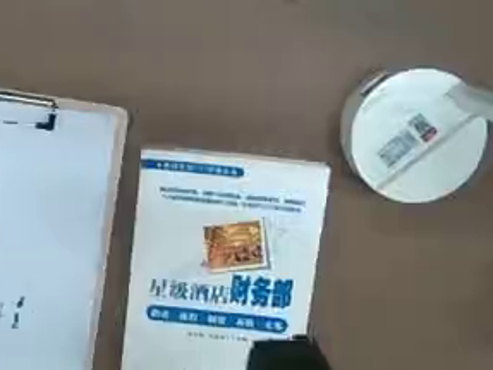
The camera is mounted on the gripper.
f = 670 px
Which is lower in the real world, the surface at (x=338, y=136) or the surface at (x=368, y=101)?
The surface at (x=338, y=136) is lower.

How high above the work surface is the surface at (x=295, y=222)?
It's 1.7 centimetres up.

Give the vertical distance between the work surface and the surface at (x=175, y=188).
It's 1.5 centimetres up.

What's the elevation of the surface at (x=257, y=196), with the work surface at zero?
Its height is 1.7 centimetres.

